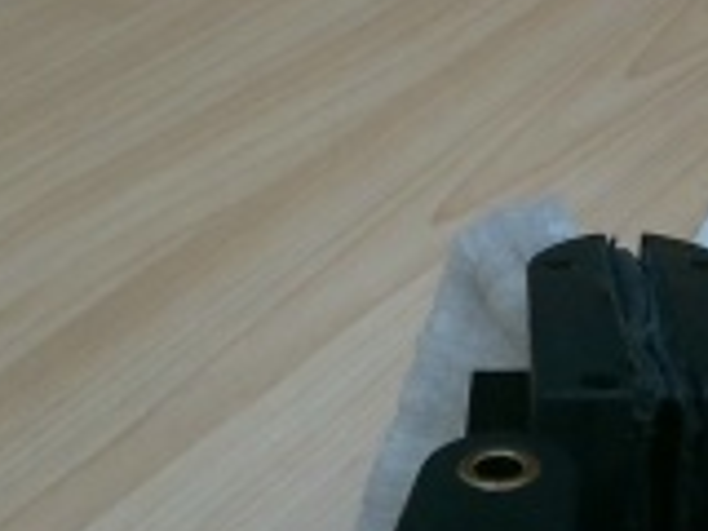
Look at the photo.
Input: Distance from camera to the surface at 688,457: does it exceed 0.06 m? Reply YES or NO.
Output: YES
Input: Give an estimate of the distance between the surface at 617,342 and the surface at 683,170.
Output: 0.17 m
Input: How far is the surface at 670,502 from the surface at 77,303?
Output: 0.18 m
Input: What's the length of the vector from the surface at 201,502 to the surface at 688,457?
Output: 0.14 m
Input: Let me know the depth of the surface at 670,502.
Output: 0.08 m
